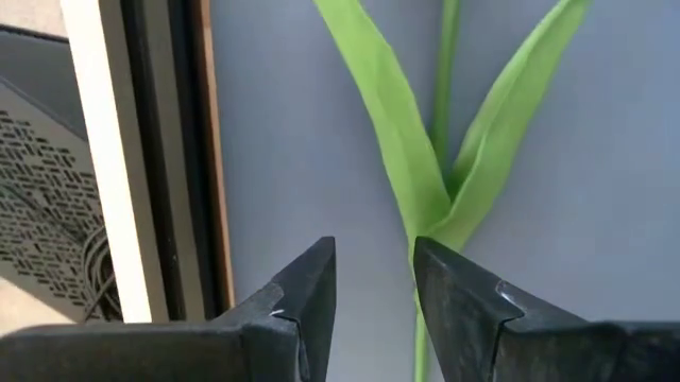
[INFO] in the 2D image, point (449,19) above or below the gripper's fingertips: above
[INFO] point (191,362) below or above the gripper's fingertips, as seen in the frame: below
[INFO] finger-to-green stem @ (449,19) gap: 74 mm
